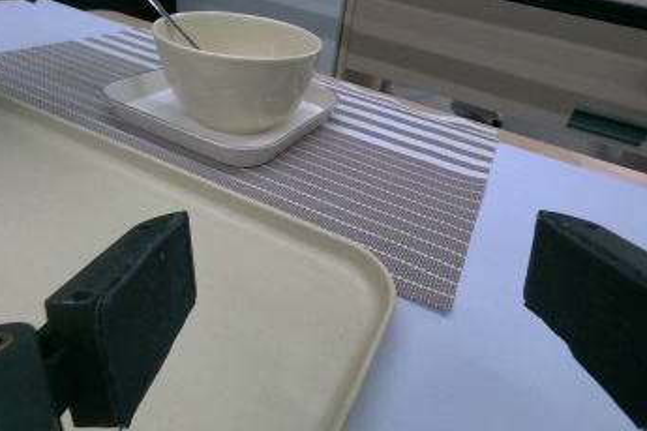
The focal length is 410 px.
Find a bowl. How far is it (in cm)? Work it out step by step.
Location: (239, 79)
Edges: (164, 72), (314, 72)
Apparent size = 314 - 164 = 150 px
Physical size: about 10.2 cm
Depth = focal length * physical size / apparent size = 410 * 10.2 / 150 = 27.9 cm
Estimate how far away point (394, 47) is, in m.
1.38
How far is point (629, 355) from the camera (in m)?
0.07
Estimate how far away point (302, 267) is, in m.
0.20
